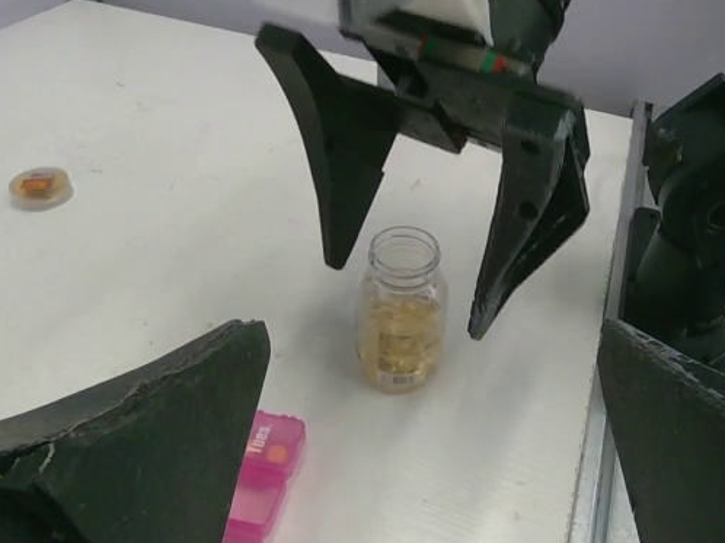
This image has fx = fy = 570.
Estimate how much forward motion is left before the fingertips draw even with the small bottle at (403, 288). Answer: 3.6 in
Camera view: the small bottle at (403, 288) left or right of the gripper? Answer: left
